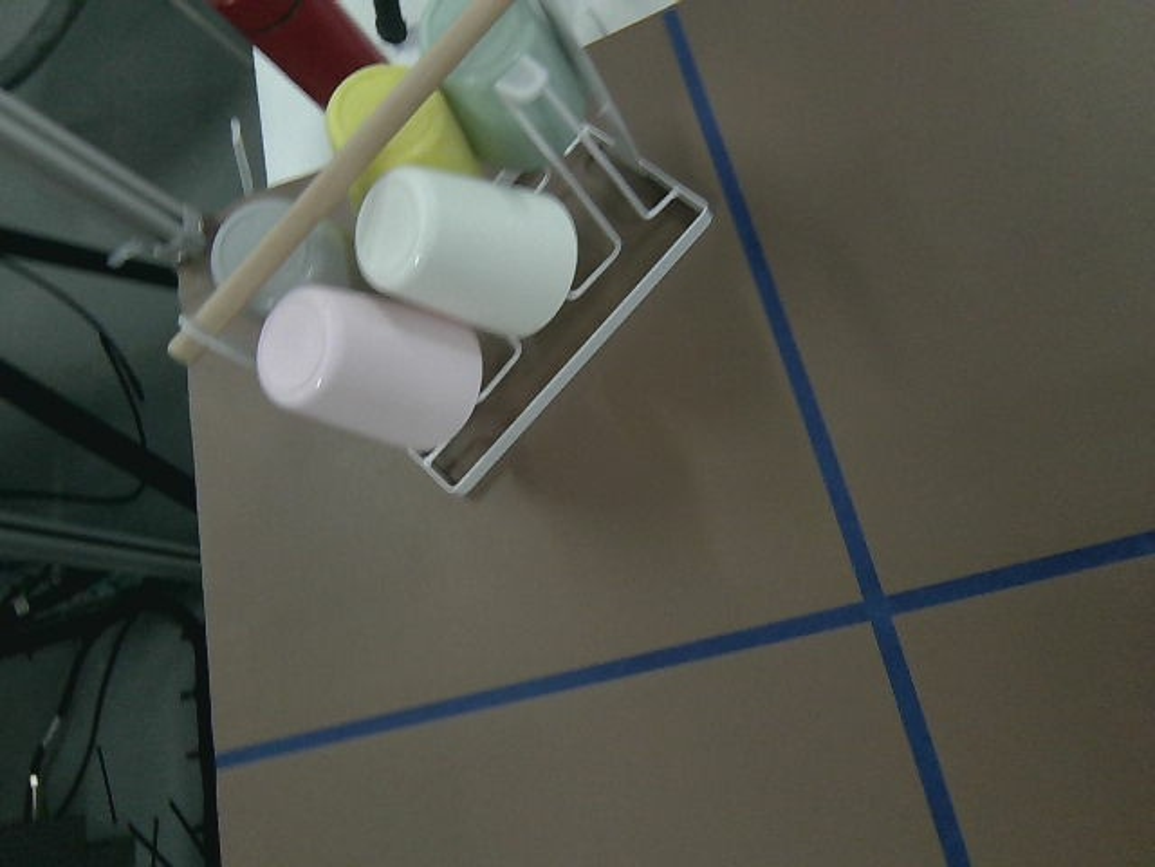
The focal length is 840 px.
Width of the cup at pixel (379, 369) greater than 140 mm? no
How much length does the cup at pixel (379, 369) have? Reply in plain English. The maximum extent of the cup at pixel (379, 369) is roughly 100 mm.
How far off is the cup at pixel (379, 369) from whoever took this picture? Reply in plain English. From where the picture was taken, the cup at pixel (379, 369) is about 364 mm away.
